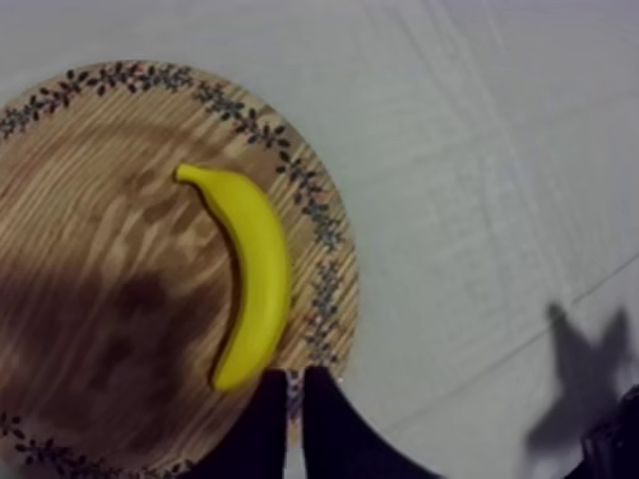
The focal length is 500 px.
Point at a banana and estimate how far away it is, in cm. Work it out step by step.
Location: (237, 201)
Edges: (224, 171), (260, 372)
Size in pixels = sqrt((260 - 224)^2 + (372 - 171)^2) = 204 px
True size: about 14.0 cm
Depth = focal length * true size / size in pixels = 500 * 14.0 / 204 = 34.3 cm
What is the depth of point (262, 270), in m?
0.330
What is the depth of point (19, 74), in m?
0.341
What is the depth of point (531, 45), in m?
0.436
